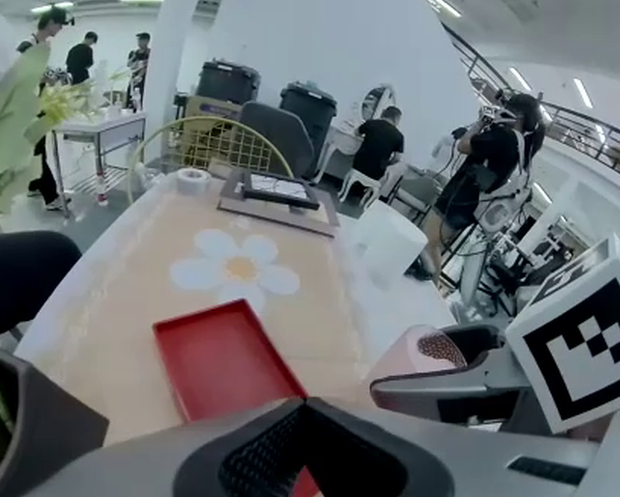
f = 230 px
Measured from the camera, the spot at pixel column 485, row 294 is 2452 mm away.
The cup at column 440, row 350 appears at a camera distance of 180 mm.
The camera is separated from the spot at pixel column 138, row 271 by 239 mm.
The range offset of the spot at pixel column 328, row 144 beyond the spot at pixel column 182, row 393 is 2732 mm.
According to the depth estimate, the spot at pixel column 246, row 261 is 324 mm from the camera.
